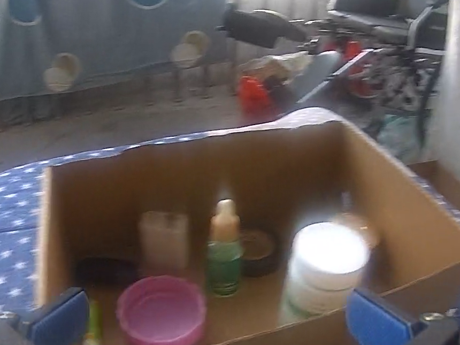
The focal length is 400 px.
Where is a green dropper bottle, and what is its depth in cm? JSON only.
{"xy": [225, 251], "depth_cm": 34.2}
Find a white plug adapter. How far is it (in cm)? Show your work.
Position in the image: (163, 240)
Opposite edges: (140, 244), (189, 242)
Span in pixels = sqrt((189 - 140)^2 + (244 - 242)^2) = 49 px
Real span: about 4.9 cm
Depth = focal length * real span / span in pixels = 400 * 4.9 / 49 = 40.0 cm
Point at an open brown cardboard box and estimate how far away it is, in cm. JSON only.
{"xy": [401, 176], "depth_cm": 34.5}
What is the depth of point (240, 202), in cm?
43.5
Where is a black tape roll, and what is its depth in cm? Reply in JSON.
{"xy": [260, 254], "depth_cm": 40.4}
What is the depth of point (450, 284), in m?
0.263
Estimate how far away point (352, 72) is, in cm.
129.2
